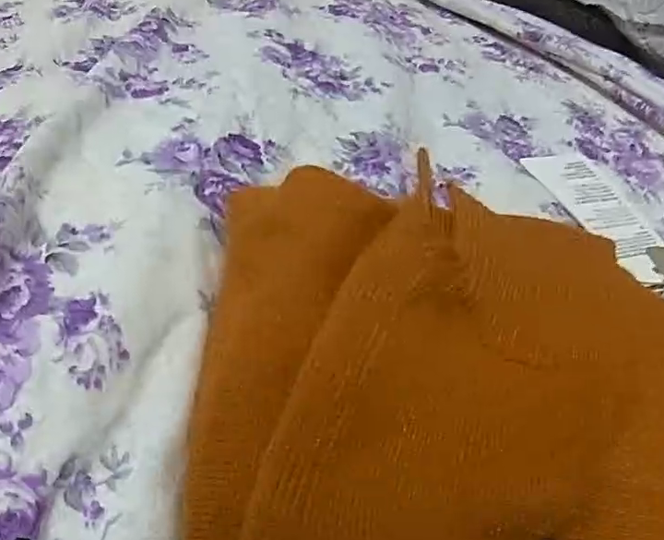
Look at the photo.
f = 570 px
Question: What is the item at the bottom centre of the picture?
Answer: An orange knit garment

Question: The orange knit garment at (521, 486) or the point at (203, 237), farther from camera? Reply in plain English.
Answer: That would be the point at (203, 237).

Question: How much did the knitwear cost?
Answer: Can't tell from the photo

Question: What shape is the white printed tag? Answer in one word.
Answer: Rectangular

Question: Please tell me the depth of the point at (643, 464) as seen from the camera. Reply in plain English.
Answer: Approximately 4.6 inches.

